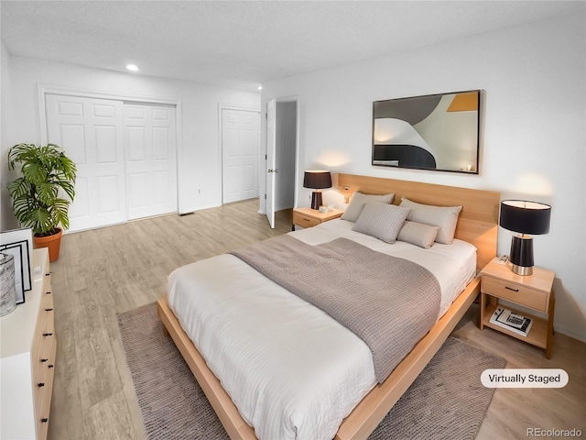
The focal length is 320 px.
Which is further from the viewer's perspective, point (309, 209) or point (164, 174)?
point (164, 174)

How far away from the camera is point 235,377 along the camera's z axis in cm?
150

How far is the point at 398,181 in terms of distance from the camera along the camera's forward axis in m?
3.55

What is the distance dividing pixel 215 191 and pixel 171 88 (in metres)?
2.04

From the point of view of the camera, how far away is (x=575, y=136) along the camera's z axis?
240cm

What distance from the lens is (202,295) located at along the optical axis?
2016 millimetres

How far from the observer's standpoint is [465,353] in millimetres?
2295

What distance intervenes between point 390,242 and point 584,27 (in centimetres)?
212

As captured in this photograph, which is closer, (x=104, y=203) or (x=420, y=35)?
(x=420, y=35)

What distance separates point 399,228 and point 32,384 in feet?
9.06

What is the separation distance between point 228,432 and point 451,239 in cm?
243

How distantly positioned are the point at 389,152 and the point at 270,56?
1.83 metres

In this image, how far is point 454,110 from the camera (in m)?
3.02

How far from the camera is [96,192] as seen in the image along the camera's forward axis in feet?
16.4

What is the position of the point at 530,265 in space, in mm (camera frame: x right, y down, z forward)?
(1844, 352, 2455)

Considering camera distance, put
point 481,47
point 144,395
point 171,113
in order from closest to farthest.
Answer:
point 144,395
point 481,47
point 171,113

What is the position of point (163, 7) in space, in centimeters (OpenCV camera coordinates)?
(-104, -170, 253)

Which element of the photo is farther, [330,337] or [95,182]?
[95,182]

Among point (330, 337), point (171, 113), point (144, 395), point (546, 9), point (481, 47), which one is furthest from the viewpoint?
point (171, 113)

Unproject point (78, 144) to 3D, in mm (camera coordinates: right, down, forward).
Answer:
(-3195, -1124, 4707)

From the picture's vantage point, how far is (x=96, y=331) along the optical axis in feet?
8.20

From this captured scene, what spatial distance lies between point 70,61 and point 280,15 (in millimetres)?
3426

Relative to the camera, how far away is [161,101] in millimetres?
5402
